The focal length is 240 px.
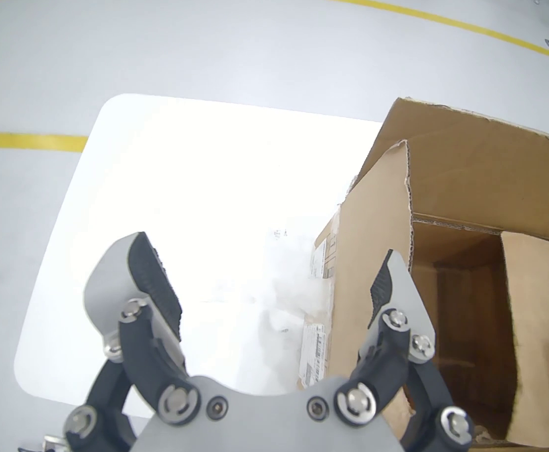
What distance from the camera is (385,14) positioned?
1705mm

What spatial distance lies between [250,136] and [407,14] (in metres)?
2.13

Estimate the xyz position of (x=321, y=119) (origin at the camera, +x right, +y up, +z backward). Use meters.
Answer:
(0.101, 0.229, -0.521)

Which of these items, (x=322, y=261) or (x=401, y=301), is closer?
(x=401, y=301)

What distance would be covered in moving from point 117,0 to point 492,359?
261.1 centimetres

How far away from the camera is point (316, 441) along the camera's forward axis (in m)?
0.05

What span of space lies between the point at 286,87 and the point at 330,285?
142.5cm

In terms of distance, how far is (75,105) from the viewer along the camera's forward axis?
1.25 metres

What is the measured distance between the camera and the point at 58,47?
1396 mm

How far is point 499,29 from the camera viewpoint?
1818mm

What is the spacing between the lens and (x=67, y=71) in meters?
1.33

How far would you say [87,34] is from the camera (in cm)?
144.5

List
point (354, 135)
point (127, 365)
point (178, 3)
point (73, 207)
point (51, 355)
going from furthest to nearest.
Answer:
point (178, 3)
point (354, 135)
point (73, 207)
point (51, 355)
point (127, 365)

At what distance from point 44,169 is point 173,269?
127.5 centimetres

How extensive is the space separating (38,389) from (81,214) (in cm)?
29.3

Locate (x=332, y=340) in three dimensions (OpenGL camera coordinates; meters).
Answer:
(0.054, -0.107, -0.214)

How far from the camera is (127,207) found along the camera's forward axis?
42.6cm

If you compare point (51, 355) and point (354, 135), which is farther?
point (354, 135)

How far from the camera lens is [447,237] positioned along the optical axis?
313mm

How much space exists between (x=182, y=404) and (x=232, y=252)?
0.36 meters

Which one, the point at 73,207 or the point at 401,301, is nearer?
the point at 401,301

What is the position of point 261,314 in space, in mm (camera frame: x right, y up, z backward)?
(-22, -145, -379)

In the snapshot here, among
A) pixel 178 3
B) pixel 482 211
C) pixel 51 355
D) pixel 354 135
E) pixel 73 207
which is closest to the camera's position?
pixel 482 211
